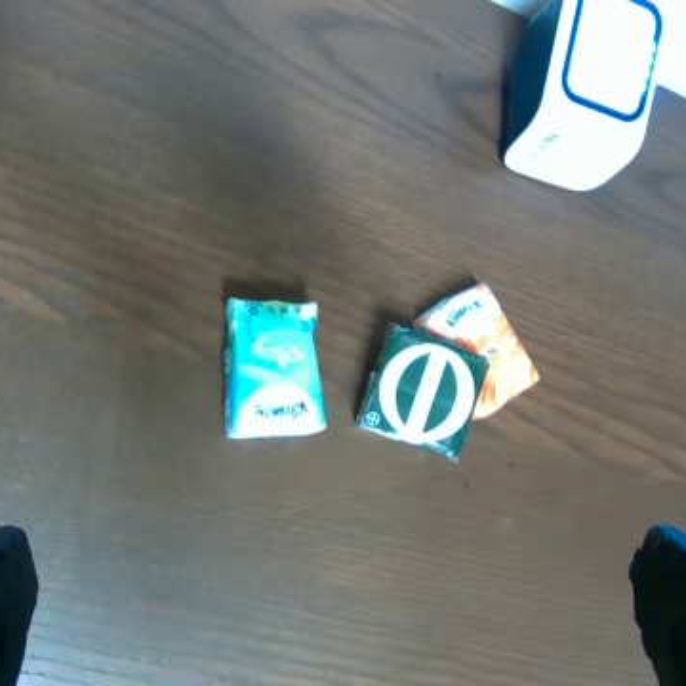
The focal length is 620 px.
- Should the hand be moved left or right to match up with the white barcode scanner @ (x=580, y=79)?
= right
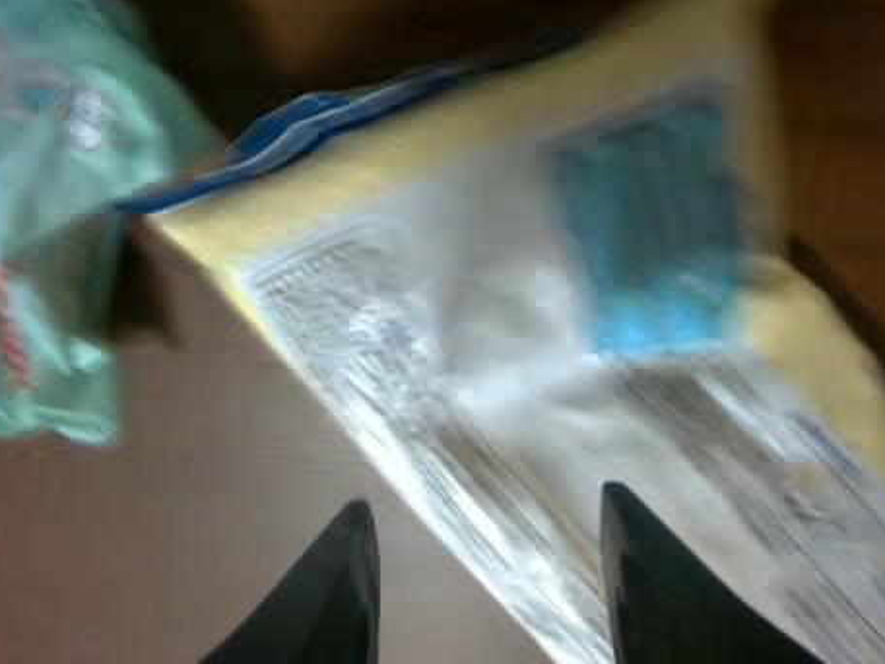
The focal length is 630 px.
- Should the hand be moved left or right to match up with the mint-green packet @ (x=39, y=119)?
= left
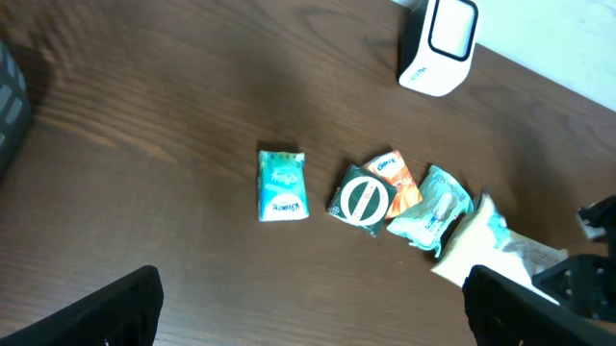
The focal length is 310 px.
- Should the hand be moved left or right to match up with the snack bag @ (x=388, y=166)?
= right
